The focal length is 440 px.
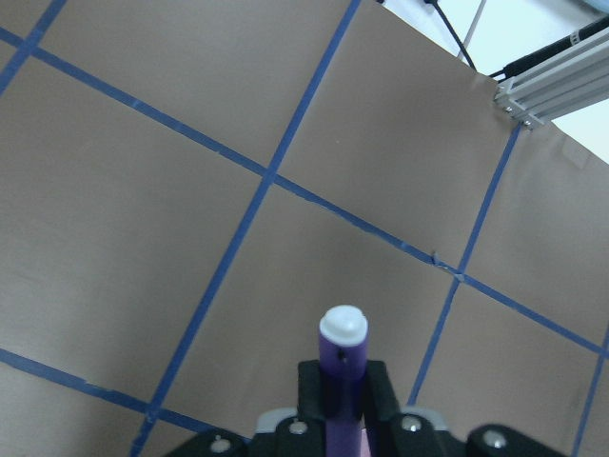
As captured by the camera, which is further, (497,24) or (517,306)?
(497,24)

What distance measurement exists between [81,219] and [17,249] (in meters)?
0.054

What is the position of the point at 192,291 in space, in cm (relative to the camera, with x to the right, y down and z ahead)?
(-10.6, 5.7, 40.8)

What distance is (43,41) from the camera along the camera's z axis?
38.6 cm

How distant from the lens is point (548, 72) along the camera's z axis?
461 millimetres

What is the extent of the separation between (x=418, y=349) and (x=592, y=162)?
0.356 meters

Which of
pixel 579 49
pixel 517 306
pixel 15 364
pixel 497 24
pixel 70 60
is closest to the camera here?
pixel 15 364

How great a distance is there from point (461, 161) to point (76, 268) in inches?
16.46

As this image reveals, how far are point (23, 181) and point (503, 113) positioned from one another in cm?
51.9

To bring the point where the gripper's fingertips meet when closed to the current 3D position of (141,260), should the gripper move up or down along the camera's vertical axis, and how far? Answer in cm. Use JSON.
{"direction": "up", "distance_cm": 3.0}

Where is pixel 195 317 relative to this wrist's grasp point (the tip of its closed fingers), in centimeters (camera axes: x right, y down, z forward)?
(-11.5, 2.3, 24.6)

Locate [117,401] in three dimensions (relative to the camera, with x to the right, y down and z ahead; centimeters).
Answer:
(-16.3, 14.7, 38.0)

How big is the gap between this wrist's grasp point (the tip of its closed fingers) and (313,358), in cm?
28.8

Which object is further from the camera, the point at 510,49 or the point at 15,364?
the point at 510,49

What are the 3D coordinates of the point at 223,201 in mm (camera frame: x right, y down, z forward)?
(-81, -28, 424)

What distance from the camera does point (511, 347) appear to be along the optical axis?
1.699 feet

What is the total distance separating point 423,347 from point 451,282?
8.0 cm

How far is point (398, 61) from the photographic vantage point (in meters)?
0.501

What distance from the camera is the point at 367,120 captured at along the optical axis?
48.2 centimetres

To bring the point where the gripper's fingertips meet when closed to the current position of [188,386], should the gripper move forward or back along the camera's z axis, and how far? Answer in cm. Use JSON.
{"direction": "forward", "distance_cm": 23.9}

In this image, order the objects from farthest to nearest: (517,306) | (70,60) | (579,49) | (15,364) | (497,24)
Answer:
(497,24) → (517,306) → (579,49) → (70,60) → (15,364)

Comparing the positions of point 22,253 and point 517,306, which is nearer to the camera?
point 22,253

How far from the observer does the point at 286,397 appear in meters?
0.427

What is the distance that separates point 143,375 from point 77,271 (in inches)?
4.20

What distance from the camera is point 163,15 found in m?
0.421

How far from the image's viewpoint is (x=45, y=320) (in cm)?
36.8

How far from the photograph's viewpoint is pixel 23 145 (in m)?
0.374
